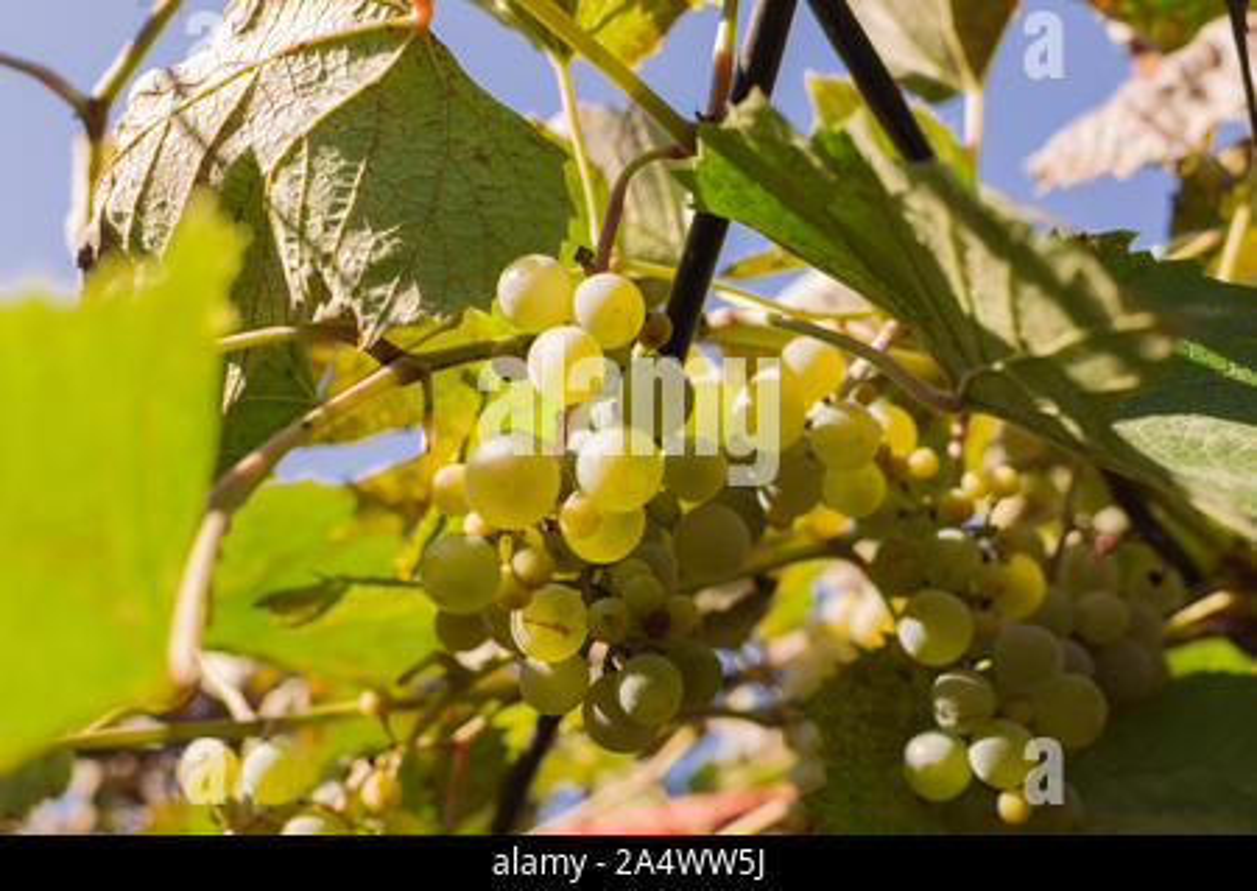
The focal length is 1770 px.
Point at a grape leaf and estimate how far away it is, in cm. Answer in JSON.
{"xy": [945, 275], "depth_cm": 26.4}
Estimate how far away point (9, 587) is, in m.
0.169
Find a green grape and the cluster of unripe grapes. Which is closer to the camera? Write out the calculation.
Green grape: pixel (512, 481), depth ≈ 26.9 cm
Cluster of unripe grapes: pixel (1020, 654), depth ≈ 34.3 cm
Comparison: 26.9 < 34.3
Closer: green grape
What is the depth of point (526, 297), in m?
0.285
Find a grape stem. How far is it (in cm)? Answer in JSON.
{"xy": [878, 361], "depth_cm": 28.8}
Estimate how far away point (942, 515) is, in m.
0.353
